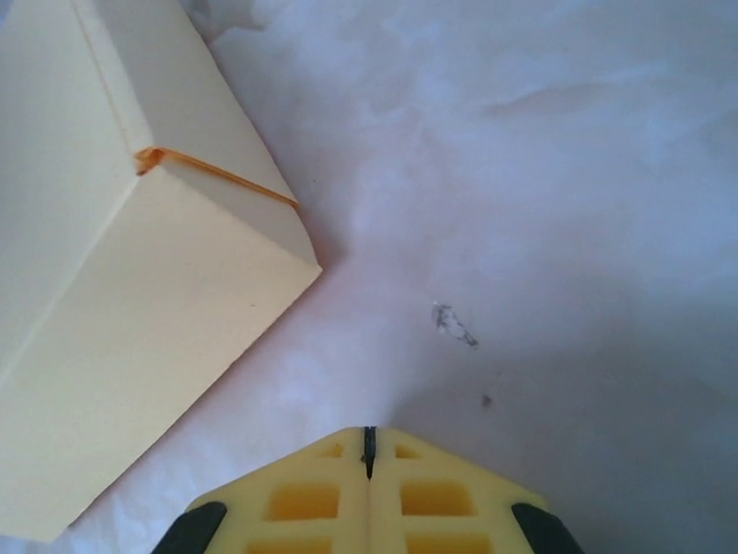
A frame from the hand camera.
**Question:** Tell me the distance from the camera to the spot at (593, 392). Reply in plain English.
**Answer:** Looking through the camera, the spot at (593, 392) is about 8 cm away.

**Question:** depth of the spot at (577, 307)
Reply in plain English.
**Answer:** Looking through the camera, the spot at (577, 307) is about 8 cm away.

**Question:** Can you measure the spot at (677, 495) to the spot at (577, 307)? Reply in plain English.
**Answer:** The spot at (677, 495) and the spot at (577, 307) are 3 cm apart.

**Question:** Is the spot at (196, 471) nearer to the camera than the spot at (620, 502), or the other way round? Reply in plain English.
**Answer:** For the spot at (620, 502) versus the spot at (196, 471), closer to the camera is the spot at (620, 502).

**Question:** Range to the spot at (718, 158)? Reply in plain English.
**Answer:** The spot at (718, 158) lies at roughly 7 cm from the camera.

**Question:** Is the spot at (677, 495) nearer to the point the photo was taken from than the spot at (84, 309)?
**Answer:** Yes

